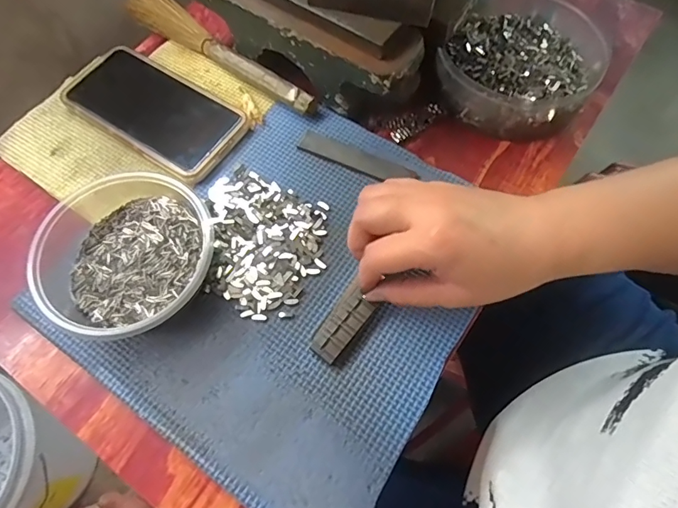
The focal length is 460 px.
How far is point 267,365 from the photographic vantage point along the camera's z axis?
303mm

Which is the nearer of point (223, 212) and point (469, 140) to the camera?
point (223, 212)

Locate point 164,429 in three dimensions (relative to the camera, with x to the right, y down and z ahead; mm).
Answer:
(-111, 111, 289)

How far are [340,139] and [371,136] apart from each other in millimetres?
26

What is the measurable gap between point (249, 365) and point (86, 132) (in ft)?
0.832

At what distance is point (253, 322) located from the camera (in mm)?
315

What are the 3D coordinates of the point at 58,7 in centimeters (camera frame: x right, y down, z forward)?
(-31.3, -27.4, 50.7)

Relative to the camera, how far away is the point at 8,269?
1.149ft

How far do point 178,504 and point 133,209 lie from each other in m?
0.198

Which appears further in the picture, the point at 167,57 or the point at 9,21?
the point at 9,21

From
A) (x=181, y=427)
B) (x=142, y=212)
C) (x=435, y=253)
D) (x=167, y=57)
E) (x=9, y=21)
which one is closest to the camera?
(x=435, y=253)

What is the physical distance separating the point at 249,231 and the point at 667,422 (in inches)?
10.46

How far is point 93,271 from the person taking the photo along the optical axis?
1.027 feet

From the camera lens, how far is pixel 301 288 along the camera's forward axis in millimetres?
324

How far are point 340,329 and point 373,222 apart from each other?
0.078 m

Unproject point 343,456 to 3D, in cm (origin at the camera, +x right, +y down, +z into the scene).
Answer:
(0.3, 12.5, 28.0)

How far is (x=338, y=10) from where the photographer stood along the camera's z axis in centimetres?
33.1

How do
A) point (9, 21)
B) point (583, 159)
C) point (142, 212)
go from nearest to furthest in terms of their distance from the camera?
point (142, 212), point (9, 21), point (583, 159)

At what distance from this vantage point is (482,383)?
0.540m

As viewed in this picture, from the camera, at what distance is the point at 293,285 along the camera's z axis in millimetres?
324

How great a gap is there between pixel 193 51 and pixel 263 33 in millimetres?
98

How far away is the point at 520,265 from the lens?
263mm

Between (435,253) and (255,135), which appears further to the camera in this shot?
(255,135)
